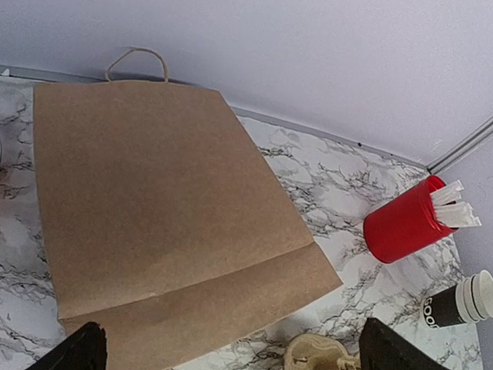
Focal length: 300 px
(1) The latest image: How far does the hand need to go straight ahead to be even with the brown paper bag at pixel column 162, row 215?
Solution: The brown paper bag at pixel column 162, row 215: 0.159 metres.
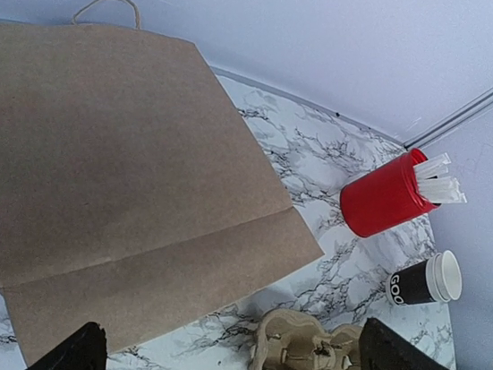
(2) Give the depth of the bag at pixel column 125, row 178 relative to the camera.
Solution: 0.212 metres, roughly.
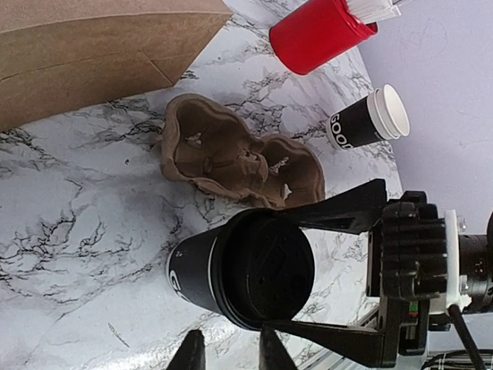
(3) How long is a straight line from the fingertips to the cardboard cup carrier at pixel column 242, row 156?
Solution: The cardboard cup carrier at pixel column 242, row 156 is 0.235 metres away.
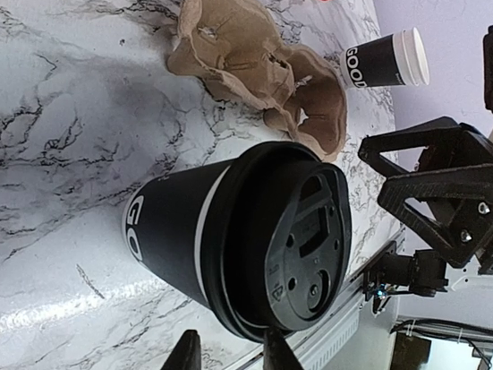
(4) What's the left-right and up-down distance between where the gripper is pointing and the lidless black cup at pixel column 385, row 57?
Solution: 0.215 metres right and 0.098 metres up.
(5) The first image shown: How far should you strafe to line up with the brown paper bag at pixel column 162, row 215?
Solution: Looks like 0.059 metres left.
